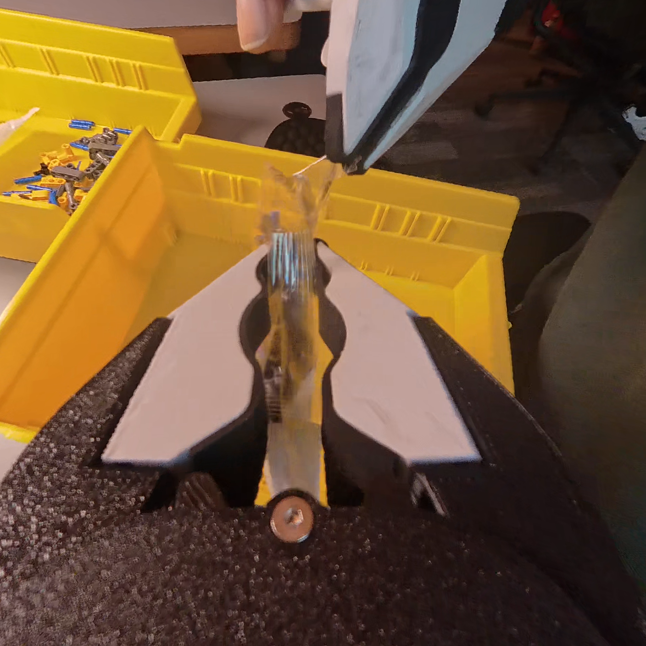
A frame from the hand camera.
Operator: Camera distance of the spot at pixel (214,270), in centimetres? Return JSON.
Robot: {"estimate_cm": 32.0}
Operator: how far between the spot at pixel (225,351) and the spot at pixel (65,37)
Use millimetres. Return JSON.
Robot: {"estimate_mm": 416}
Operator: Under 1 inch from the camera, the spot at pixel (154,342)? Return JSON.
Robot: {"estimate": false}
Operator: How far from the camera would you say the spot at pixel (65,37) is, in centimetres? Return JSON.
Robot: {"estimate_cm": 30.6}
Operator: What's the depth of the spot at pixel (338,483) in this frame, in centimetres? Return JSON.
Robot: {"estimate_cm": 21.2}
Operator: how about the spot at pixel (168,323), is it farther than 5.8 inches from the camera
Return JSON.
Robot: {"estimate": false}
